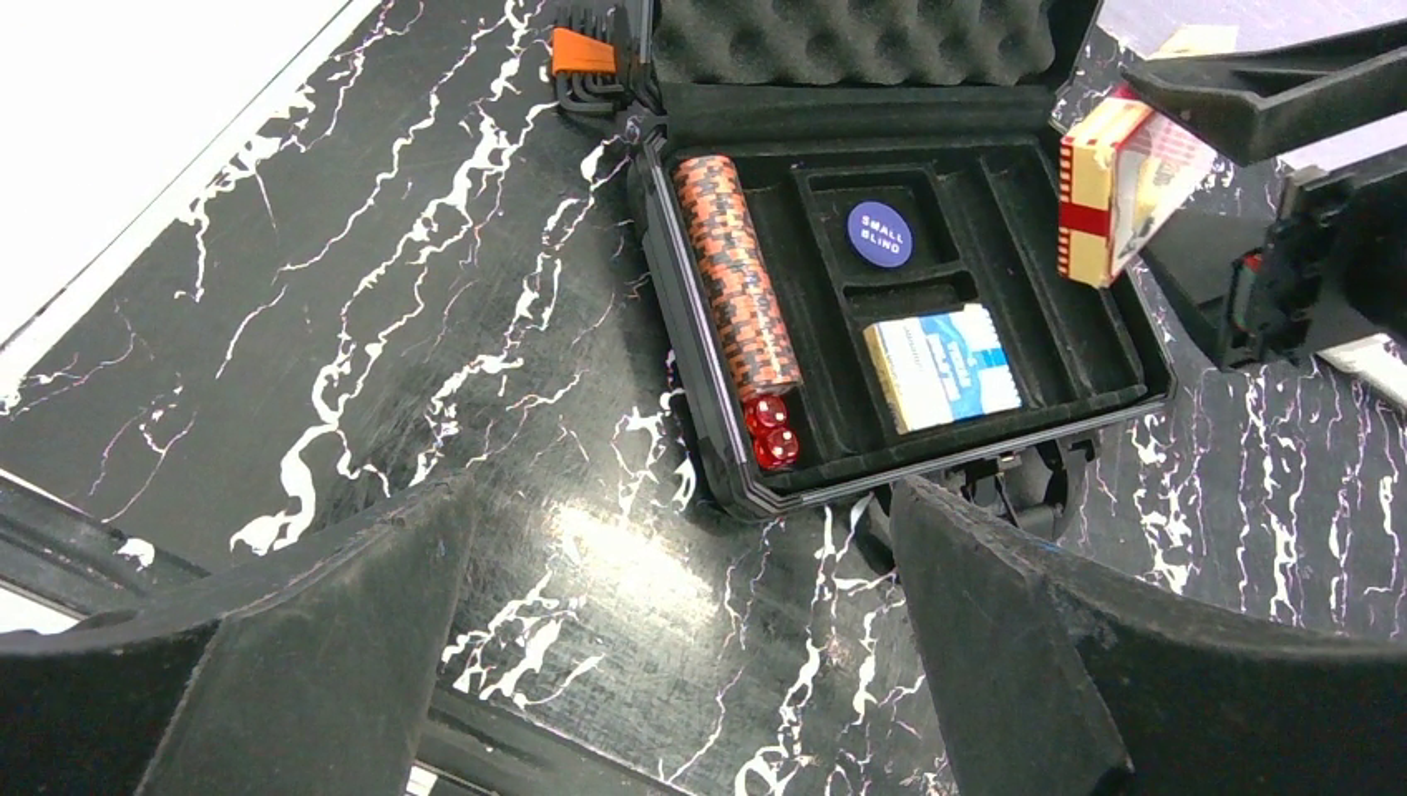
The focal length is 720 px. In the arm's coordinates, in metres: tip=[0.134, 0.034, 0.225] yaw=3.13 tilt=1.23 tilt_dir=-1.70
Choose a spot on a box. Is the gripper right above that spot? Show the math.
Box: pixel (1135, 165)
Where the gripper would land: (534, 582)
Offset right in the image ≈ 0.185 m
Offset up in the image ≈ 0.143 m
Image right, in the arm's axes = (cos(yaw), sin(yaw)) = (cos(3.13), sin(3.13)) = (-1.000, 0.012)
Image up, in the arm's axes = (-sin(yaw), cos(yaw)) = (-0.012, -1.000)
Move = offset right · image right + offset up · image up = 0.185 · (-1.000, 0.012) + 0.143 · (-0.012, -1.000) = (-0.187, -0.141) m
Target = tip + move = (0.134, 0.034) + (-0.187, -0.141) = (-0.053, -0.107) m
Length of the move = √((-0.187)² + (-0.141)²) = 0.234 m
Lined up (within 0.02 m)? 0.234 ≥ 0.02, so no
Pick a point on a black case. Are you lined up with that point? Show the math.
Black case: pixel (944, 150)
Where the gripper would land: (534, 582)
Offset right in the image ≈ 0.237 m
Offset up in the image ≈ 0.280 m
Image right, in the arm's axes = (cos(yaw), sin(yaw)) = (cos(3.13), sin(3.13)) = (-1.000, 0.012)
Image up, in the arm's axes = (-sin(yaw), cos(yaw)) = (-0.012, -1.000)
Move = offset right · image right + offset up · image up = 0.237 · (-1.000, 0.012) + 0.280 · (-0.012, -1.000) = (-0.240, -0.277) m
Target = tip + move = (0.134, 0.034) + (-0.240, -0.277) = (-0.106, -0.243) m
Length of the move = √((-0.240)² + (-0.277)²) = 0.367 m
Lined up (within 0.02 m)? 0.367 ≥ 0.02, so no
